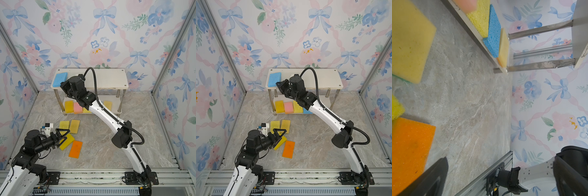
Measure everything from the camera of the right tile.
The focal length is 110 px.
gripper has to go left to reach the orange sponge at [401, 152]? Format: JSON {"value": true}
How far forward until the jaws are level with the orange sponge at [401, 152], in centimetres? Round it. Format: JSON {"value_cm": 6}
